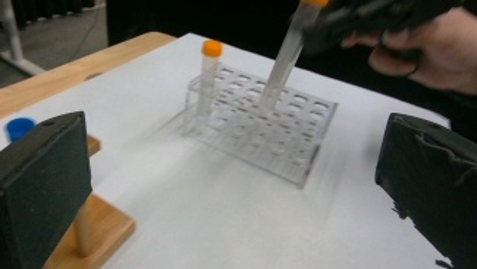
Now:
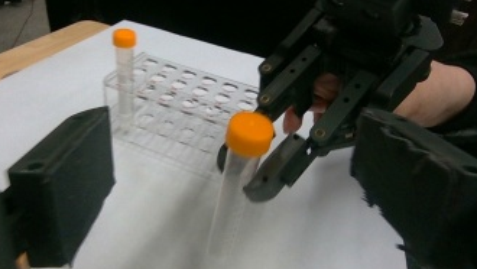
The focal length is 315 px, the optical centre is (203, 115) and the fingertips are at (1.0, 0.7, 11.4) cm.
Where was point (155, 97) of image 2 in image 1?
[233, 102]
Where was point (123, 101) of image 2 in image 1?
[202, 104]
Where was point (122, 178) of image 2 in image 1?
[197, 173]
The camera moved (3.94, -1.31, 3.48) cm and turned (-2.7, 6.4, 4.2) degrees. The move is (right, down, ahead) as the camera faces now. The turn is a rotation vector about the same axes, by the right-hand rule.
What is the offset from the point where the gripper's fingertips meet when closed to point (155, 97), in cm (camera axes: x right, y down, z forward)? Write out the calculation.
Same point in image 1: (233, 102)
Lens distortion: small
Corrected for the turn = (233, 102) rotated by (2.7, -6.4, -4.2) degrees = (196, 86)
Parallax in x = 196 - 155 = 41 px
Pixels from centre = 196 - 203 = -7 px
Depth = (focal length * move right - pixels from centre * move ahead) / parallax = (315 * 3.94 - (-7) * 3.48) / 41 = (1241.1 - (-24.36)) / 41 = 1265.46 / 41 = 30.9 cm
Right of the camera = (x - centre x) * depth / focal length = (155 - 203) * 30.9 / 315 = -4.7 cm
Down from the camera = (y - centre y) * depth / focal length = (97 - 115) * 30.9 / 315 = -1.8 cm
From the fingertips = (right, down, depth) - fingertips = (-4.7, -1.8, 30.9) - (1.0, 0.7, 11.4) = (-5.7, -2.5, 19.5) cm
Between the fingers? no
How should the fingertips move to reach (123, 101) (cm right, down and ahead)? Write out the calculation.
Same point in image 1: (202, 104)
Lens distortion: small
Corrected for the turn = (202, 104) rotated by (2.7, -6.4, -4.2) degrees = (165, 90)
Parallax in x = 165 - 123 = 42 px
Pixels from centre = 165 - 203 = -38 px
Depth = (focal length * move right - pixels from centre * move ahead) / parallax = (315 * 3.94 - (-38) * 3.48) / 42 = (1241.1 - (-132.24)) / 42 = 1373.34 / 42 = 32.7 cm
Right of the camera = (x - centre x) * depth / focal length = (123 - 203) * 32.7 / 315 = -8.3 cm
Down from the camera = (y - centre y) * depth / focal length = (101 - 115) * 32.7 / 315 = -1.5 cm
From the fingertips = (right, down, depth) - fingertips = (-8.3, -1.5, 32.7) - (1.0, 0.7, 11.4) = (-9.3, -2.2, 21.3) cm
Between the fingers? no
